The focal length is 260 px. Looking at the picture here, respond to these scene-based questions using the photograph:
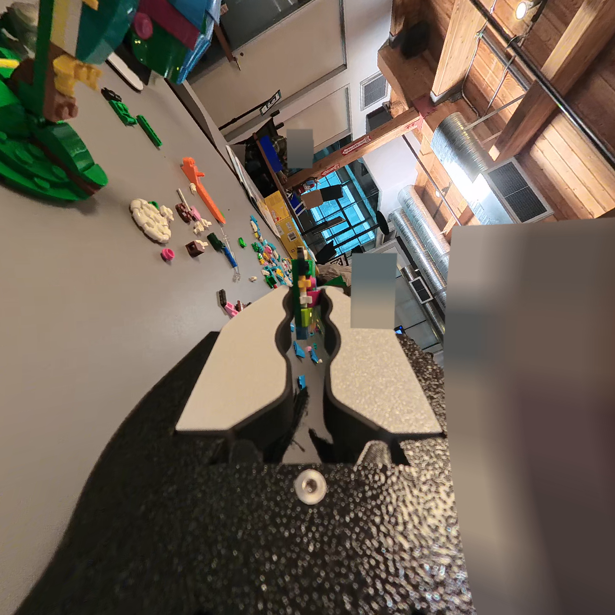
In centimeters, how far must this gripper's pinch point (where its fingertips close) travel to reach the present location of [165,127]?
27.1

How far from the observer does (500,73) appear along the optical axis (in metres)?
2.872

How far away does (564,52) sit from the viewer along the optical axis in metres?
1.932

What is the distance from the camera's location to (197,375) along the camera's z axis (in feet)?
0.253

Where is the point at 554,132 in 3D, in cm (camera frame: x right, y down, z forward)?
(250.5, -176.9, 261.2)

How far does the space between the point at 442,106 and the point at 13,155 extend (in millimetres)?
4734

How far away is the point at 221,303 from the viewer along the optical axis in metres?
0.209

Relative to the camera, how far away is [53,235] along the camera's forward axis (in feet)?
0.326

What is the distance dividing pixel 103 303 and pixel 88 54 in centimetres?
8.8

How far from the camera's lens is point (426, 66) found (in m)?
3.681

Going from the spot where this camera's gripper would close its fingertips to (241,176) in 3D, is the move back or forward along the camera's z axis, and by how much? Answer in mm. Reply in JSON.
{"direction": "forward", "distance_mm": 431}

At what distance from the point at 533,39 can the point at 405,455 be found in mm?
4055

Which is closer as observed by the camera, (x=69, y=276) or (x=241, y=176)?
(x=69, y=276)

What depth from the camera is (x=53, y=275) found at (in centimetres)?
9.3

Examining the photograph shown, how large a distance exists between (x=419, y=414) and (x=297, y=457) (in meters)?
0.187

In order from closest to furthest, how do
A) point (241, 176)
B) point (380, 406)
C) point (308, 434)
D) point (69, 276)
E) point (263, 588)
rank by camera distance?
point (263, 588) → point (380, 406) → point (69, 276) → point (308, 434) → point (241, 176)

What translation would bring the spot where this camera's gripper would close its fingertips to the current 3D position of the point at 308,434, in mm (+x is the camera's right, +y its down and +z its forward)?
(1, 142, 126)

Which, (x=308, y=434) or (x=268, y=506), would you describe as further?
(x=308, y=434)

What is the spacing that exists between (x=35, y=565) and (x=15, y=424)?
0.107 ft

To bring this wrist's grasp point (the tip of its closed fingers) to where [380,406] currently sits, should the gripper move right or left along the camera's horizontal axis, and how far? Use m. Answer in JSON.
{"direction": "right", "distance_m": 0.019}

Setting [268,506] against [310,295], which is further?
[310,295]

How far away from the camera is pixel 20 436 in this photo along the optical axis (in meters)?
0.066

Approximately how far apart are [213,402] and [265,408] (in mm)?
14

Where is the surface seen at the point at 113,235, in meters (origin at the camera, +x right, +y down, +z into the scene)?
(-0.098, -0.036, 0.130)

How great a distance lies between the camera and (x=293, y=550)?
0.137 feet

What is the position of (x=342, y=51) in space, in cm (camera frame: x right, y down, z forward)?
(50.5, -368.4, 371.2)

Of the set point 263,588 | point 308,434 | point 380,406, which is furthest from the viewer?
point 308,434
